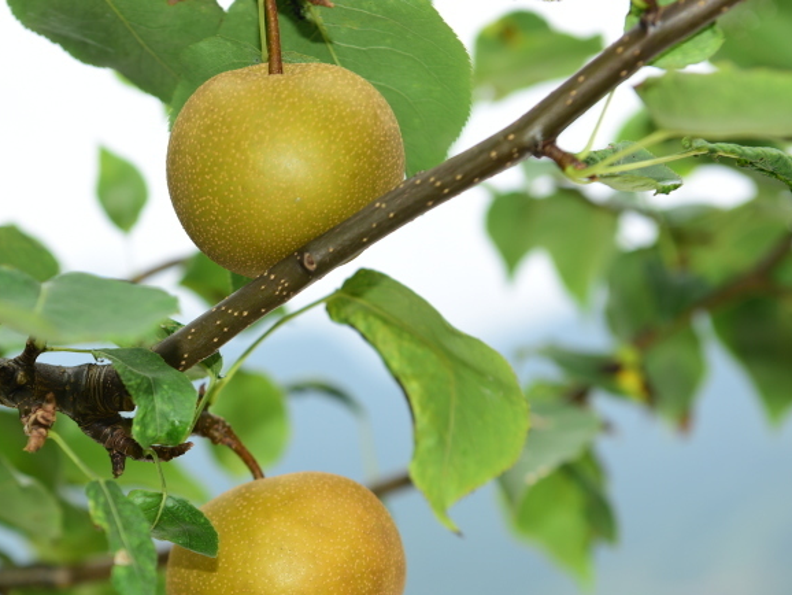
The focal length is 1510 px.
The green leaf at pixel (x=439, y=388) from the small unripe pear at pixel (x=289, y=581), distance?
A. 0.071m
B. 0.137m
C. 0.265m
A
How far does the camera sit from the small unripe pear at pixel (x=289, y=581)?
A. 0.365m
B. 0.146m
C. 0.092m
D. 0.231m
A
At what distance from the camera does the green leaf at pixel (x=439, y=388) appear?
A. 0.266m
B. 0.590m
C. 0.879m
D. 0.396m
D
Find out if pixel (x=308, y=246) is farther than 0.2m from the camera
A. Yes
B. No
A
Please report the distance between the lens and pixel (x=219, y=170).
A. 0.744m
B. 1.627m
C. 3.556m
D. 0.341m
D
